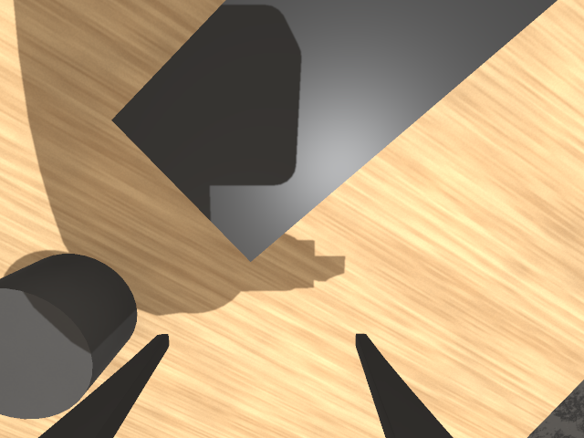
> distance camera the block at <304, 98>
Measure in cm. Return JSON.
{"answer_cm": 8.5}
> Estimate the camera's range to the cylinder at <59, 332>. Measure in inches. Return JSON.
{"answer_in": 4.5}
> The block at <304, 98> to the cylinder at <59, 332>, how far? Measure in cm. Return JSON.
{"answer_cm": 12.3}
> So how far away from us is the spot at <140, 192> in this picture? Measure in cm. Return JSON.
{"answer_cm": 13.7}
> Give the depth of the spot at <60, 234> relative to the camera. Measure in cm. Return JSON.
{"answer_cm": 14.1}
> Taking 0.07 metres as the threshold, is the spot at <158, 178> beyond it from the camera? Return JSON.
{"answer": true}
